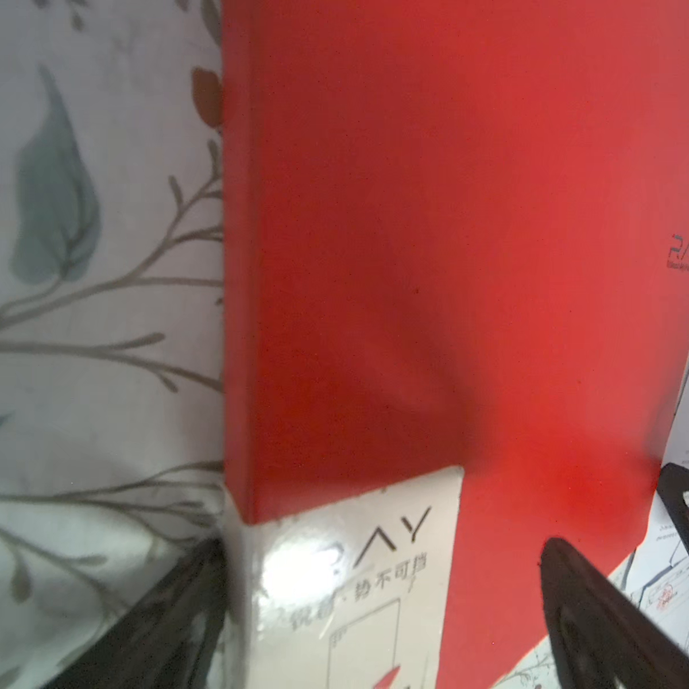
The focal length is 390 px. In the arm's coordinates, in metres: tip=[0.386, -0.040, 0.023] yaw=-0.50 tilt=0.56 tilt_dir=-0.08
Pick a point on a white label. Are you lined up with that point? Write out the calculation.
White label: at (357, 567)
Where the gripper would land: (380, 559)
Gap right in the picture: about -0.006 m
Gap up in the picture: about 0.001 m
Picture right, in the arm's axes = (cos(yaw), sin(yaw)) = (cos(-0.50), sin(-0.50)) = (0.878, -0.479)
Picture up, in the arm's axes = (-sin(yaw), cos(yaw)) = (0.479, 0.878)
Move = gap right * picture right + gap up * picture up = -0.006 * (0.878, -0.479) + 0.001 * (0.479, 0.878) = (-0.005, 0.004) m
Target = tip + move = (0.386, -0.040) + (-0.005, 0.004) = (0.381, -0.036) m
Distance to move = sqrt((-0.005)^2 + 0.004^2) = 0.006 m
Lined up (within 0.02 m)? 0.006 < 0.02, so yes
